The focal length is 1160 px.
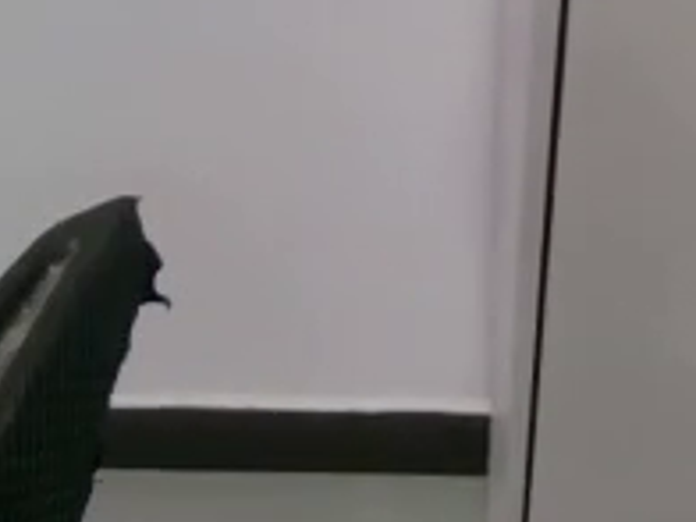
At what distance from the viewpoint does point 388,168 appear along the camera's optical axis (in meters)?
0.833

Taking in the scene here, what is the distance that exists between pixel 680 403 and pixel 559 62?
0.206 m

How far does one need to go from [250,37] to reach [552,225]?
13.92 inches

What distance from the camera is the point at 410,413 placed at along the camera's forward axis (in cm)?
97.7

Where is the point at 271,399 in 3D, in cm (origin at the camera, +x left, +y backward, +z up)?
(6.3, -99.0, -11.7)

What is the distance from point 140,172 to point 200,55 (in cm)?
10.9

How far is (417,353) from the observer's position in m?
0.949

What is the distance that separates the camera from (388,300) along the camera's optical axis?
2.999ft

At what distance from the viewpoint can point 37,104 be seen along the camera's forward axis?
825 millimetres

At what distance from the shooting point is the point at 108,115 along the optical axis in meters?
0.825

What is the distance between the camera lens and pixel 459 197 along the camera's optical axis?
0.844 metres

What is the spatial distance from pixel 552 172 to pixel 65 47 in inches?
17.10

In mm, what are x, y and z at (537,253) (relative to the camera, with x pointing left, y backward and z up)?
(-82, -496, 3)

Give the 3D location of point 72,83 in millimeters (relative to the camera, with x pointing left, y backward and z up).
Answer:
(184, -811, 120)

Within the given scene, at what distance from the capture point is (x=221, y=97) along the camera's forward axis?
2.655 ft

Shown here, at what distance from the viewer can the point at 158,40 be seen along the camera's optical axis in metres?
0.787
